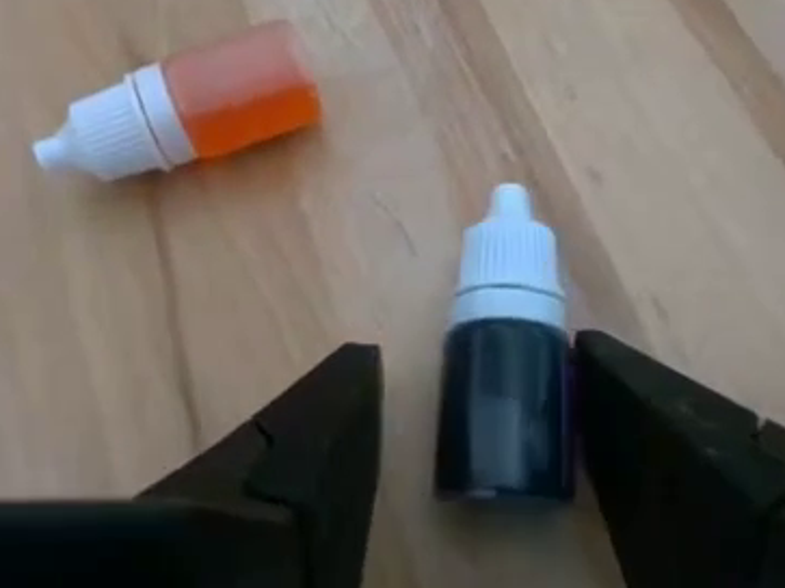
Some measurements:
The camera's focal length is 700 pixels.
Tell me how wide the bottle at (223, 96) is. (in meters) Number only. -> 0.017
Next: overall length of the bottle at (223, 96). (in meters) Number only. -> 0.048
